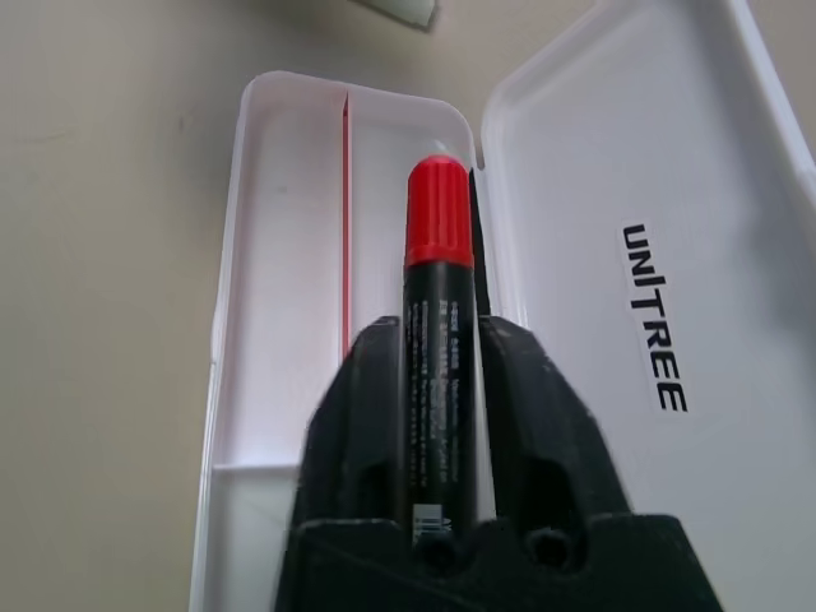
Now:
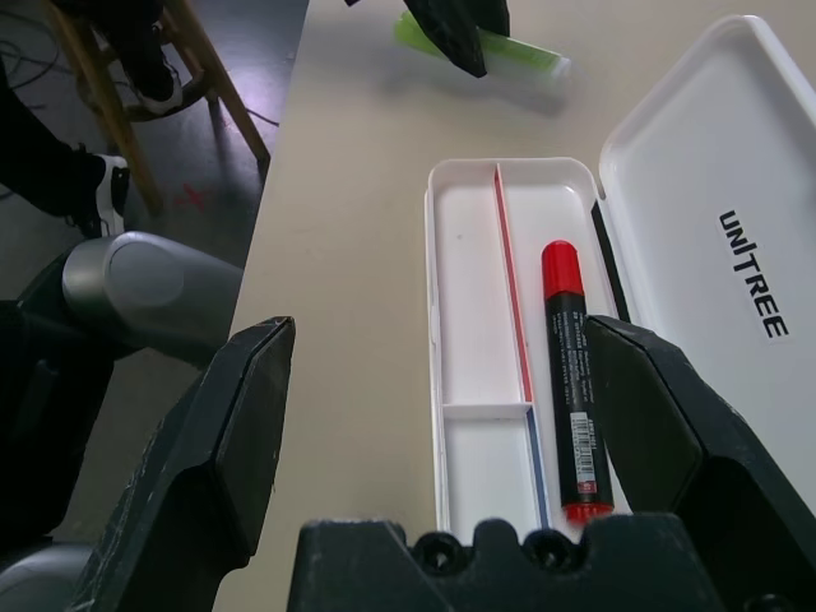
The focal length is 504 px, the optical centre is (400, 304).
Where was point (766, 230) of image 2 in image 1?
[682, 263]
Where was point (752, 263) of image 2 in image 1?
[656, 303]
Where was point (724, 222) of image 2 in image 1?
[629, 238]
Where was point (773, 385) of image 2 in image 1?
[658, 476]
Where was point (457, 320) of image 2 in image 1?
[259, 321]
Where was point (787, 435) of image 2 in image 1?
hidden
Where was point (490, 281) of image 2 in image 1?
[315, 264]
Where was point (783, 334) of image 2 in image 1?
[680, 409]
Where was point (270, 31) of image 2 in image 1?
out of view
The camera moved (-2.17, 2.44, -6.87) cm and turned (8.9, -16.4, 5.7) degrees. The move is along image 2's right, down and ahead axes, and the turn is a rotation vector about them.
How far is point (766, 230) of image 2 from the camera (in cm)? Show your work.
In image 1: (682, 263)
Lens distortion: small
Without the rotation = (682, 263) rotated by (-8.9, 16.4, -5.7) degrees = (909, 299)
Parallax in x = 909 - 766 = 143 px
Pixels from centre = 909 - 400 = 509 px
Depth = (focal length * move right - pixels from centre * move ahead) / parallax = (504 * (-2.17) - 509 * (-6.87)) / 143 = (-1093.68 - (-3496.83)) / 143 = 2403.15 / 143 = 16.8 cm
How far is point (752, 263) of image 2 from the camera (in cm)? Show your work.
In image 1: (656, 303)
Lens distortion: small
Without the rotation = (656, 303) rotated by (-8.9, 16.4, -5.7) degrees = (882, 351)
Parallax in x = 882 - 752 = 130 px
Pixels from centre = 882 - 400 = 482 px
Depth = (focal length * move right - pixels from centre * move ahead) / parallax = (504 * (-2.17) - 482 * (-6.87)) / 130 = (-1093.68 - (-3311.34)) / 130 = 2217.66 / 130 = 17.1 cm
